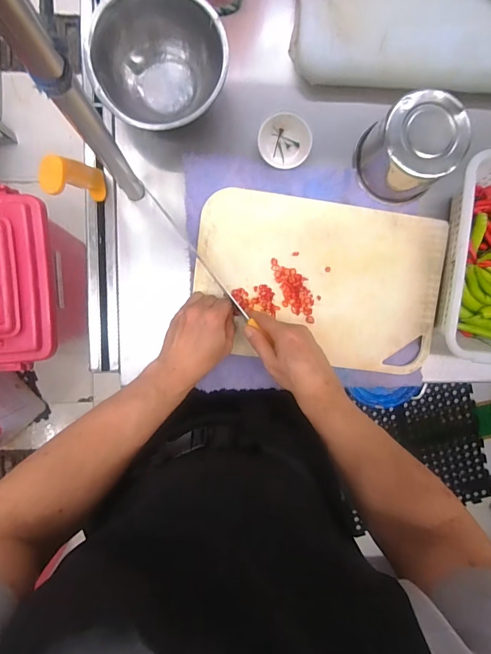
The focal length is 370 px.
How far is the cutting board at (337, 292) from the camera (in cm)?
52.1
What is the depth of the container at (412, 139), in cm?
48.4
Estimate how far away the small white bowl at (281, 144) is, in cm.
50.6
